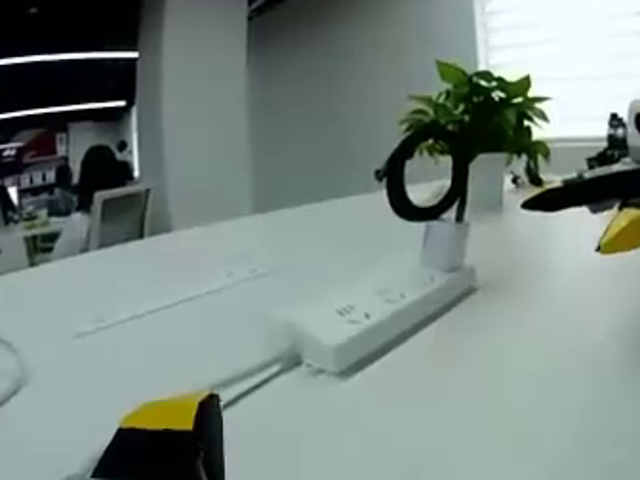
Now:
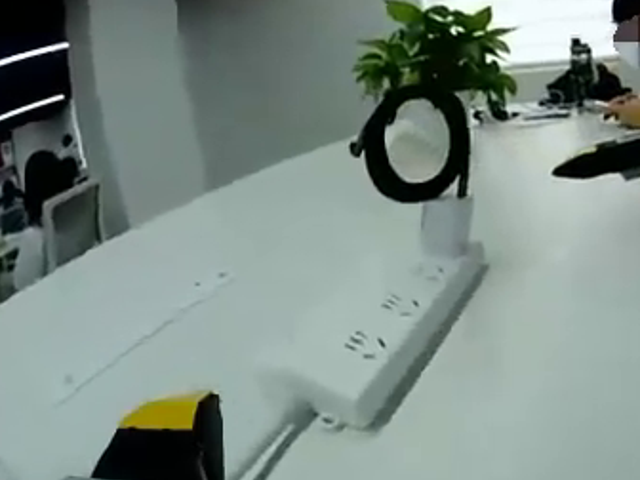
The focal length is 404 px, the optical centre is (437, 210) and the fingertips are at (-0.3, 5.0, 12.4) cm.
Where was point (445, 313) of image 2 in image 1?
[428, 311]
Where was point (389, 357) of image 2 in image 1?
[370, 325]
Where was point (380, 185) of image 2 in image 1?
[394, 206]
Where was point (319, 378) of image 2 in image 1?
[311, 327]
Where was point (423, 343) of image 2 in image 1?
[403, 327]
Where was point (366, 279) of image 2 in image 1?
[367, 276]
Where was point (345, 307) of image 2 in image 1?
[344, 290]
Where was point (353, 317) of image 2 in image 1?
[348, 295]
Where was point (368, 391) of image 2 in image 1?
[346, 345]
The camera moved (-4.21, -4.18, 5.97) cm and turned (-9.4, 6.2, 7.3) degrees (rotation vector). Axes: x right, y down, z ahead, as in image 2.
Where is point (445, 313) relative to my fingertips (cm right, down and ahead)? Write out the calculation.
Same point in image 1: (428, 311)
Lens distortion: small
Corrected for the turn = (428, 311) rotated by (9.4, -6.2, -7.3) degrees = (393, 246)
Disparity in y = 246 - 313 = -67 px
Pixels from centre = 246 - 210 = 36 px
Depth = (focal length * move down - pixels from centre * move ahead) / disparity = (404 * (-4.18) - 36 * 5.97) / (-67) = (-1688.72 - 214.92) / (-67) = -1903.64 / (-67) = 28.4 cm
Right of the camera ~ 0.6 cm
Down from the camera ~ 7.5 cm
From the fingertips = (right, down, depth) - fingertips = (0.6, 7.5, 28.4) - (-0.3, 5.0, 12.4) = (0.9, 2.5, 16.0) cm
Between the fingers? no
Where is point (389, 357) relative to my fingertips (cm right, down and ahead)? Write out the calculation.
Same point in image 1: (370, 325)
Lens distortion: small
Corrected for the turn = (370, 325) rotated by (9.4, -6.2, -7.3) degrees = (338, 268)
Disparity in y = 268 - 357 = -89 px
Pixels from centre = 268 - 210 = 58 px
Depth = (focal length * move down - pixels from centre * move ahead) / disparity = (404 * (-4.18) - 58 * 5.97) / (-89) = (-1688.72 - 346.26) / (-89) = -2034.98 / (-89) = 22.9 cm
Right of the camera ~ -2.9 cm
Down from the camera ~ 8.8 cm
From the fingertips = (right, down, depth) - fingertips = (-2.9, 8.8, 22.9) - (-0.3, 5.0, 12.4) = (-2.6, 3.8, 10.5) cm
Between the fingers? no
